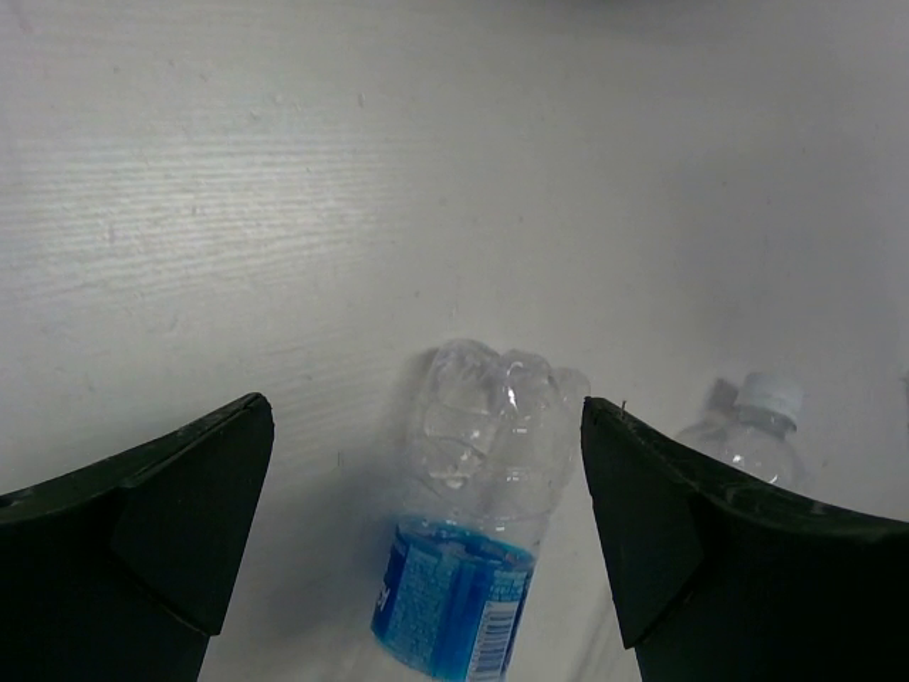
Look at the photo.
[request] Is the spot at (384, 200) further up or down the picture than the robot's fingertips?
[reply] up
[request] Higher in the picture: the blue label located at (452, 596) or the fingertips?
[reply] the fingertips
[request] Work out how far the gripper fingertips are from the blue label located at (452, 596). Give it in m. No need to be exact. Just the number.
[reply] 0.09
